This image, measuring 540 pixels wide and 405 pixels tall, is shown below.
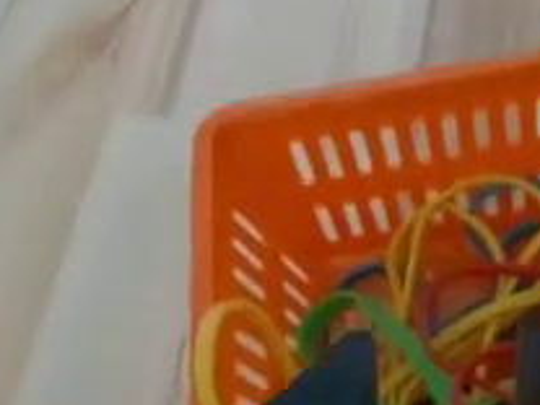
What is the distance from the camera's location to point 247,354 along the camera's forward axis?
176 mm

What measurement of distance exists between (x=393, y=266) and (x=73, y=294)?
0.096 metres

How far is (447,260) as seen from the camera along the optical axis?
199mm

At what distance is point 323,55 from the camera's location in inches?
10.44

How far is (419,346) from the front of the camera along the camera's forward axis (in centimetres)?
18.3

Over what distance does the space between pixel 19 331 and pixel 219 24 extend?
0.115m

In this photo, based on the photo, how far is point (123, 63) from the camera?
0.287m

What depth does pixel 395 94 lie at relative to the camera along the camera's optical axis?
18.2 centimetres

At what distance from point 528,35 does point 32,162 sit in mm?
159

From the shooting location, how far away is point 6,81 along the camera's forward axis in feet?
0.976

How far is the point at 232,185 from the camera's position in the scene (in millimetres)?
190

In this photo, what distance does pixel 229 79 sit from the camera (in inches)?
10.67

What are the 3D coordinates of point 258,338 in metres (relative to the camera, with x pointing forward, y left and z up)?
(0.181, 0.002, -0.029)

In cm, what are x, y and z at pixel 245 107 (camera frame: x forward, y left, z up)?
(18.9, 0.5, 2.1)

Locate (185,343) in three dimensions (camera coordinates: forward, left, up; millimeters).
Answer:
(230, 22, -38)

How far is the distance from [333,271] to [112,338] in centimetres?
6.5

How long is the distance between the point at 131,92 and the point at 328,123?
0.360ft

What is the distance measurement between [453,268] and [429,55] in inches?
3.40
